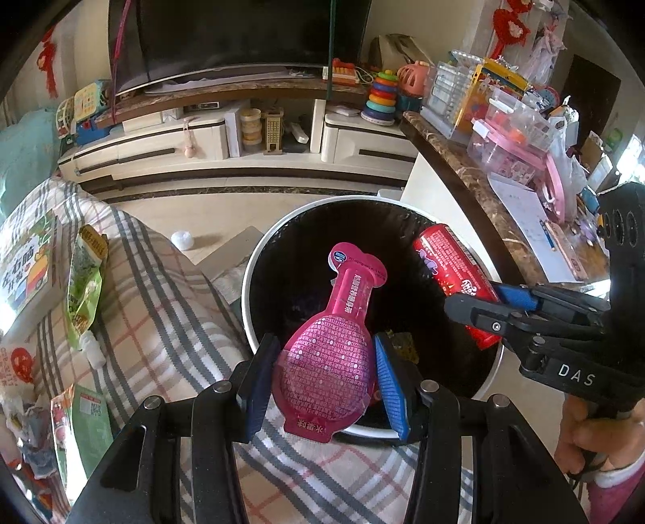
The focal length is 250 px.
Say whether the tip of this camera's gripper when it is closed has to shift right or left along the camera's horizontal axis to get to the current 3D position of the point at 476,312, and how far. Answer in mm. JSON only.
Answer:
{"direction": "right", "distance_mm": 84}

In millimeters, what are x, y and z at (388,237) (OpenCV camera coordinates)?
(63, -41, 249)

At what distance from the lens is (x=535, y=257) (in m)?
0.305

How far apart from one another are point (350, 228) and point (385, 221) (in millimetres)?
36

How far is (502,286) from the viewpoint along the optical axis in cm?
14.5

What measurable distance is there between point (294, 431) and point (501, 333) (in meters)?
0.111

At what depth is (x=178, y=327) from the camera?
0.493 feet

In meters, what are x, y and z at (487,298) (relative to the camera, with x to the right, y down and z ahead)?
(0.102, 0.013, 0.134)

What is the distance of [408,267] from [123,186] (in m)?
1.407

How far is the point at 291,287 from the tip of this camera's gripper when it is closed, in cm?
10.2

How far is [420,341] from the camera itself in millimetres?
255

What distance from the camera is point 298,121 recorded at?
1.064 meters

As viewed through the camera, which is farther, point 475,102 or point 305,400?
point 475,102

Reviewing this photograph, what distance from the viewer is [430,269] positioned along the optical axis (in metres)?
0.158

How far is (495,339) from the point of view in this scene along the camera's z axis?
123mm

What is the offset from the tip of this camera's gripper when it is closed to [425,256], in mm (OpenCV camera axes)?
(67, -49, 27)

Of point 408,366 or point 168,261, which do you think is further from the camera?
point 168,261

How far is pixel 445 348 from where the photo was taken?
0.218 metres

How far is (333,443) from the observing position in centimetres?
12.3

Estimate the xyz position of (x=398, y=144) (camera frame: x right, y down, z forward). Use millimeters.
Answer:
(299, -555, 905)

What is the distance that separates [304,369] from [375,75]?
114.0 centimetres

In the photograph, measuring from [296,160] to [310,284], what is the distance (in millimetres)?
896

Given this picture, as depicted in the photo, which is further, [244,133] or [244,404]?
[244,133]

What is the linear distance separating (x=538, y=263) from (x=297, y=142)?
3.474 ft

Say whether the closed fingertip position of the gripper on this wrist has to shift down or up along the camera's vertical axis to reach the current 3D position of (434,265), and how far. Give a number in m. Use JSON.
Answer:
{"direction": "up", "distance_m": 0.043}

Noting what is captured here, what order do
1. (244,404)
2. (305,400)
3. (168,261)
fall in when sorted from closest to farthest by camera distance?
(244,404), (305,400), (168,261)

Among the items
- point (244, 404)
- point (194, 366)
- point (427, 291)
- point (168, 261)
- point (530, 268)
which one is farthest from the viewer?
point (530, 268)
